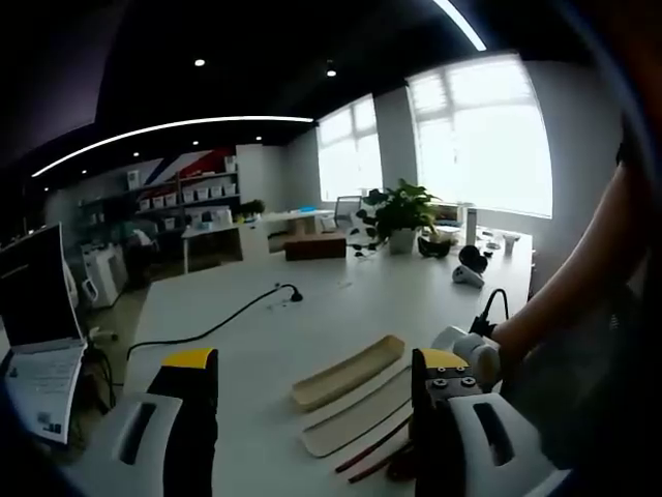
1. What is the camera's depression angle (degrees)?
14°
